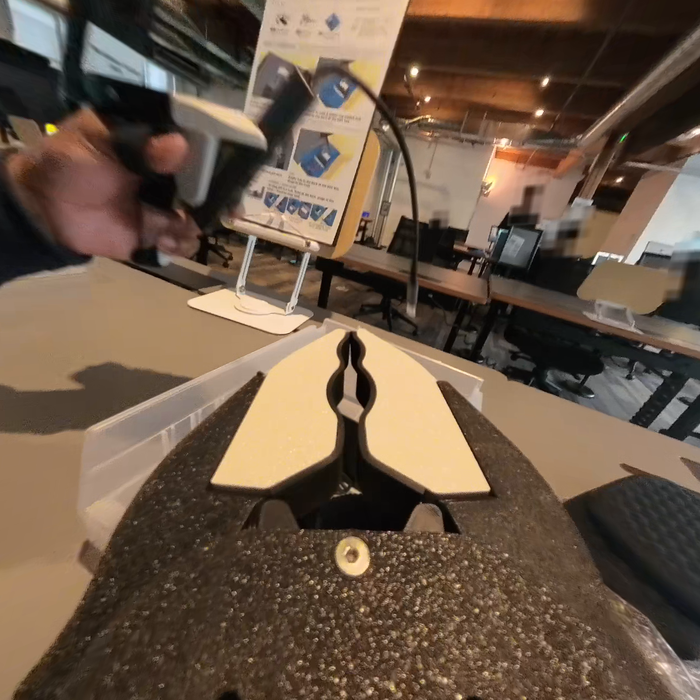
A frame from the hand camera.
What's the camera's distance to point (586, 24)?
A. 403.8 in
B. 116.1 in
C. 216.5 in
B.
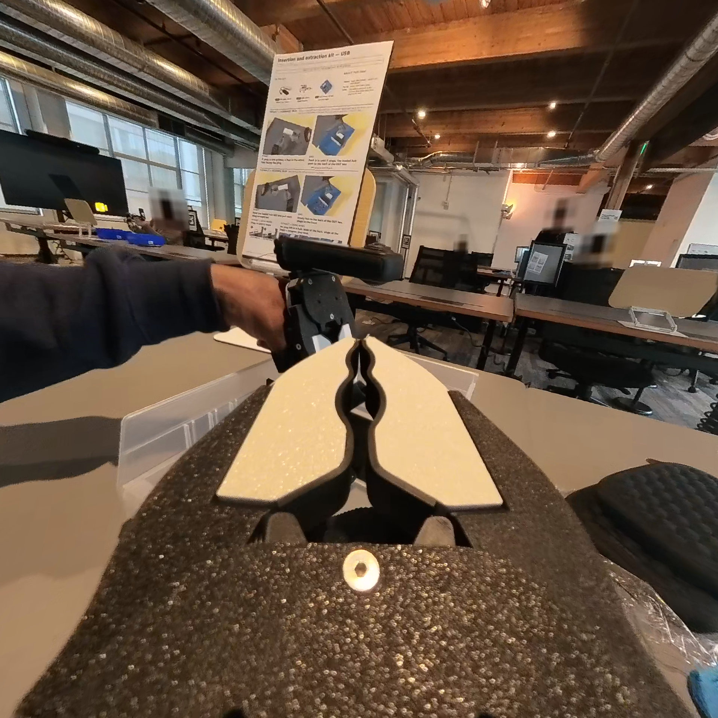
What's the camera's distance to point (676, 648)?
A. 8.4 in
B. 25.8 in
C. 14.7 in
A.
